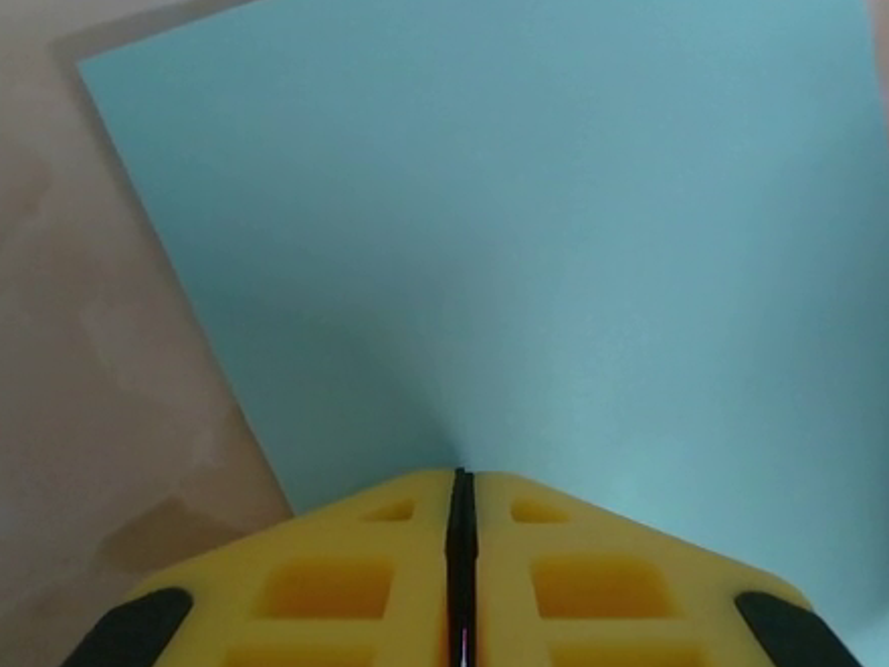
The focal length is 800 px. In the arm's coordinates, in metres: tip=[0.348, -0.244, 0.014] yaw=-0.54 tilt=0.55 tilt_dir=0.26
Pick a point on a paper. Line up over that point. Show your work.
Paper: pixel (526, 193)
Where the gripper would land: (459, 504)
Error right in the picture ≈ 0.008 m
Error up in the picture ≈ 0.037 m
Picture right, in the arm's axes = (cos(yaw), sin(yaw)) = (cos(-0.54), sin(-0.54)) = (0.858, -0.514)
Picture up, in the arm's axes = (-sin(yaw), cos(yaw)) = (0.514, 0.858)
Move = error right · picture right + error up · picture up = 0.008 · (0.858, -0.514) + 0.037 · (0.514, 0.858) = (0.026, 0.028) m
New position = tip + move = (0.348, -0.244) + (0.026, 0.028) = (0.374, -0.216) m
Distance to move = √(0.026² + 0.028²) = 0.038 m
Lined up to begin with (within 0.02 m)? 0.038 ≥ 0.02, so no
